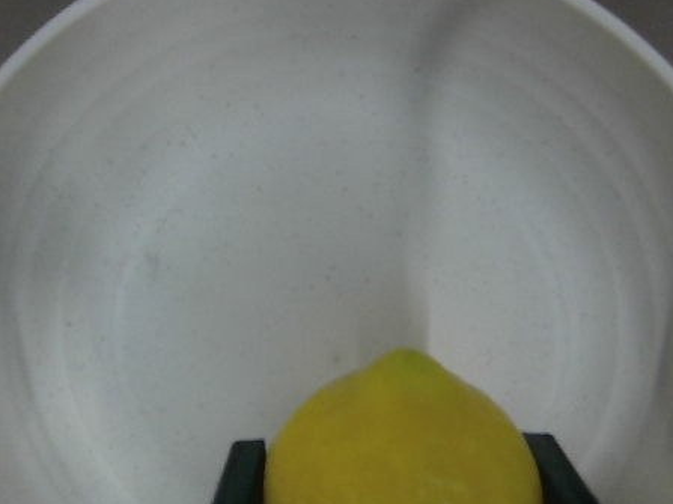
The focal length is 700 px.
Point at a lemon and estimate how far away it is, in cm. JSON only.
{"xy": [404, 477], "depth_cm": 12.2}
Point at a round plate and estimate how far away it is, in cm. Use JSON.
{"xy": [297, 152], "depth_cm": 16.9}
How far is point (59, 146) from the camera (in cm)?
16.2
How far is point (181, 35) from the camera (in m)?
0.153
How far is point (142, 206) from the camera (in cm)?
17.3
